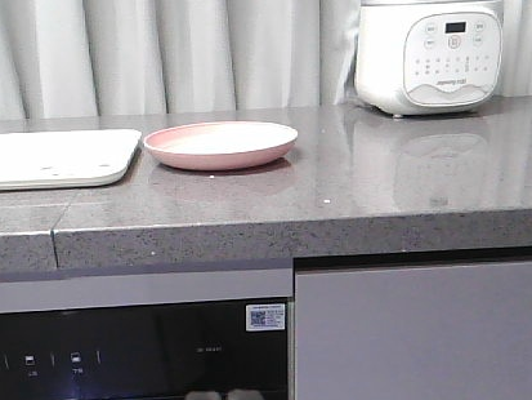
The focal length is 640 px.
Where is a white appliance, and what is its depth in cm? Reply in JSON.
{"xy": [429, 47], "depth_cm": 94.8}
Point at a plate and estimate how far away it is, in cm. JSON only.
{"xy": [241, 138], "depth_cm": 88.8}
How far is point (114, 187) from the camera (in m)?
0.725
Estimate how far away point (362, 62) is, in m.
1.071
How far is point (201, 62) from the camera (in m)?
1.166
